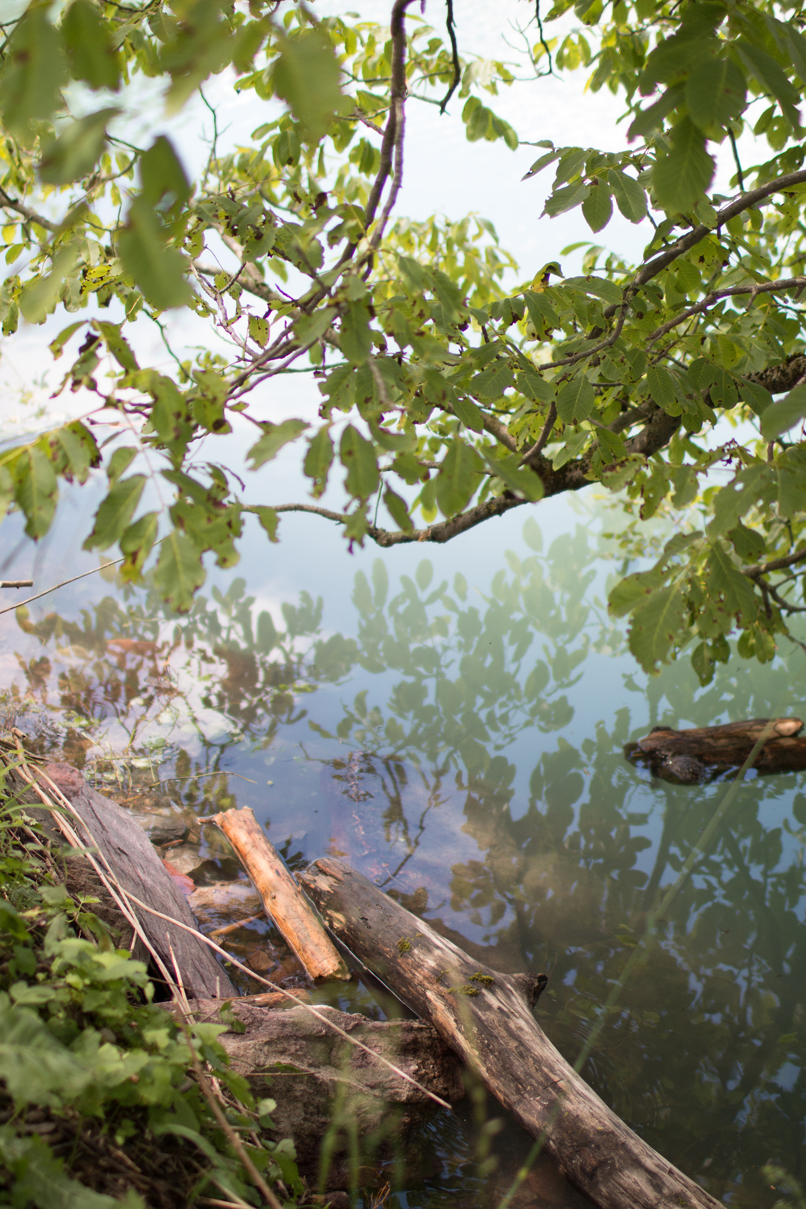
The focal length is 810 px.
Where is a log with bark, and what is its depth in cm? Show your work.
Location: (337, 1078)
Edges: (173, 1009), (453, 1103)
Span in the image = √((453 - 173)² + (1103 - 1009)²) = 295 px
Actual span ≈ 50.3 cm
Depth = focal length · actual span / span in the image = 810 · 50.3 / 295 = 138.1 cm
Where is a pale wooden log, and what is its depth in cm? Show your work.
Location: (143, 883)
Edges: (63, 764), (218, 994)
Span in the image = √((218 - 63)² + (994 - 764)²) = 277 px
Actual span ≈ 56.1 cm
Depth = focal length · actual span / span in the image = 810 · 56.1 / 277 = 164.0 cm
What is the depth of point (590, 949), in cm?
195.5
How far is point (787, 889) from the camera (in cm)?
224.7
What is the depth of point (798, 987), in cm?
187.1
